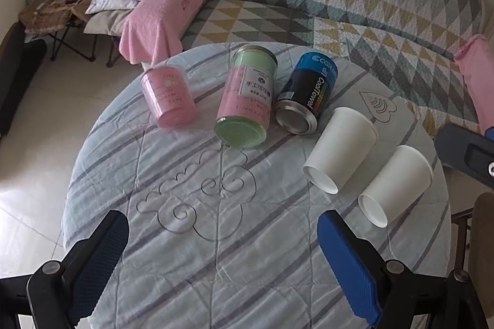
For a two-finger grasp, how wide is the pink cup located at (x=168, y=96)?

0.057 metres

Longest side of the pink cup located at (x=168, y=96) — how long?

0.086 metres

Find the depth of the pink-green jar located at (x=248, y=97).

0.309 metres

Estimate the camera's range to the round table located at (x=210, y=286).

0.256 metres

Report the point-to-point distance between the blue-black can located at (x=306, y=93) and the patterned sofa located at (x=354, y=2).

1.075 metres

